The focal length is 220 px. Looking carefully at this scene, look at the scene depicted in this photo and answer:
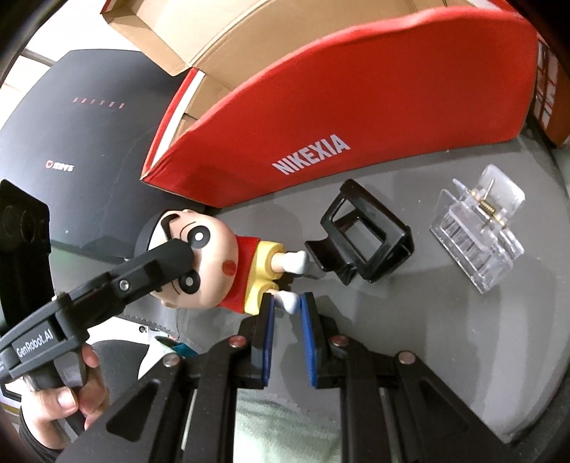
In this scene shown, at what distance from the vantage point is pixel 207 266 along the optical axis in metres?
0.107

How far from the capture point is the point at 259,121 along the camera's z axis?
10.9 cm

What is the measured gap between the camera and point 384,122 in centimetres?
10.1

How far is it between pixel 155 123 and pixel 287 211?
0.217 m

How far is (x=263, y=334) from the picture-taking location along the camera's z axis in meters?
0.082

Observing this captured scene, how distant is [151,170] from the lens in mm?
156

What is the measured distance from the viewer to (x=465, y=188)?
2.95 inches

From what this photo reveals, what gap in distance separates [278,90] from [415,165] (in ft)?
0.339

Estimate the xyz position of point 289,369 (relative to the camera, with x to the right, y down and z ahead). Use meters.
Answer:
(0.001, 0.092, 0.140)

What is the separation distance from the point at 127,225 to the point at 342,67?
0.232 m

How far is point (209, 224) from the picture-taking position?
114 millimetres

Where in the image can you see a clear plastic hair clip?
(477, 227)

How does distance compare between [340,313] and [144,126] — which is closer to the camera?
[340,313]

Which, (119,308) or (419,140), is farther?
(419,140)

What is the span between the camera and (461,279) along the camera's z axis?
0.302 ft

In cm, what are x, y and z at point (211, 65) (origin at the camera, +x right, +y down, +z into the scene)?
(-11.1, -25.8, 22.5)

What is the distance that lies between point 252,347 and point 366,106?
12.3 centimetres

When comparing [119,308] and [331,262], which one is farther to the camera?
[331,262]
